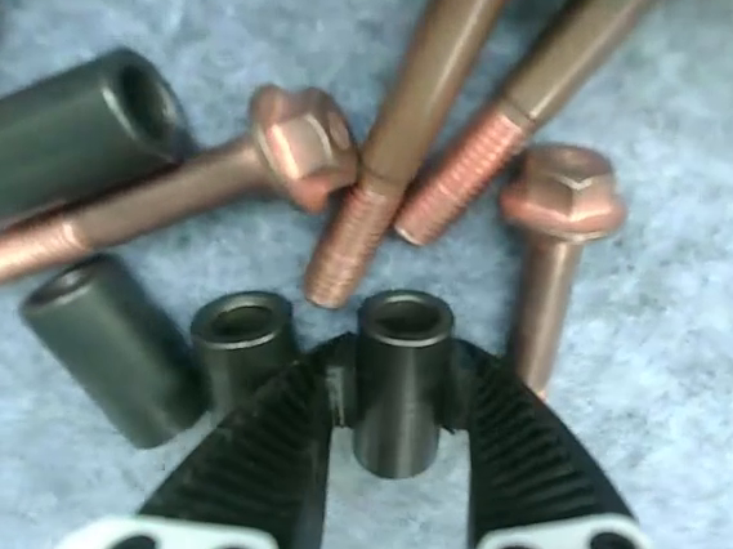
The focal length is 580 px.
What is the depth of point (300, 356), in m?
0.107
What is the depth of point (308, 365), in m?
0.105
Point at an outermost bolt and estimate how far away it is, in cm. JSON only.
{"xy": [562, 199], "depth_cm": 8.7}
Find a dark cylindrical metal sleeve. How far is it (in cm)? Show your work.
Pixel: (93, 315)
Endpoints: (59, 276), (189, 426)
Size in pixels = √((189 - 59)² + (426 - 276)²) = 198 px
Physical size ≈ 3.5 cm
Depth = focal length × physical size / size in pixels = 580 × 3.5 / 198 = 10.3 cm
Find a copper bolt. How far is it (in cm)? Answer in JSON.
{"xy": [602, 14], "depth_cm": 7.9}
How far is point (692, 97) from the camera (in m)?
0.094
